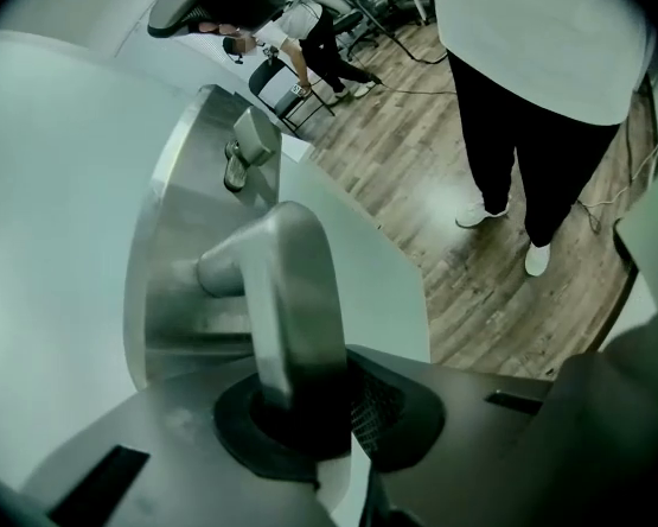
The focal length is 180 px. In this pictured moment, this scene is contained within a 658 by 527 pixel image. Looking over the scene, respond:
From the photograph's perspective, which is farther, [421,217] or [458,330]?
[421,217]

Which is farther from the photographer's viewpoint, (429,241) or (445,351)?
(429,241)

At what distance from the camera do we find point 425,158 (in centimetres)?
91.6

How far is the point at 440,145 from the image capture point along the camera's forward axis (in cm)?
85.7

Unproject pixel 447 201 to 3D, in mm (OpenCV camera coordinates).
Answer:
(625, -321, 820)

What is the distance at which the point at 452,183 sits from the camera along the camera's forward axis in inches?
31.89

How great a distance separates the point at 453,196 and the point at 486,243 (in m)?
0.30

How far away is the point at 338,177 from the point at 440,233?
2.873 feet

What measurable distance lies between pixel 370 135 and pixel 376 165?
308 millimetres

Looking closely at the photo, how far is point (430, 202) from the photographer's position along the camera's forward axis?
87.8 cm

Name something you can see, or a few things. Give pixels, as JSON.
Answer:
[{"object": "lever", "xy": [287, 299]}, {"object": "steel plate", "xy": [176, 299]}]

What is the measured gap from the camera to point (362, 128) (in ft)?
4.07

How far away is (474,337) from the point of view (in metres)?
0.64

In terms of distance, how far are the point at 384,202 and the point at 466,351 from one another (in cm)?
91.2

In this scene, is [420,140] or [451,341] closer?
[451,341]

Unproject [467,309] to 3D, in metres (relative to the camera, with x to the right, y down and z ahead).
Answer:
(0.622, 0.208, 0.688)

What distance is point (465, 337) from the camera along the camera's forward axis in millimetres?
668

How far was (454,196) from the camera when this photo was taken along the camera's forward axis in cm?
79.9
